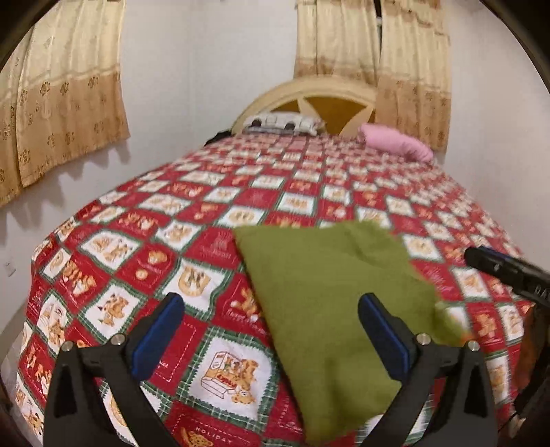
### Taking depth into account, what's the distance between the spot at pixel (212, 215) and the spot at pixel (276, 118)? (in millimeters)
around 1337 millimeters

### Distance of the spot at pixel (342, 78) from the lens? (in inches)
around 53.4 inches

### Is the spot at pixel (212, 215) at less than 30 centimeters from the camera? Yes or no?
no

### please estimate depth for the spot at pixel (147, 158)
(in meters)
around 1.516 meters

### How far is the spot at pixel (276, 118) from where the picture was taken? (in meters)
around 1.437 meters

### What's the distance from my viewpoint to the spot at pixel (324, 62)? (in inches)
around 52.3 inches

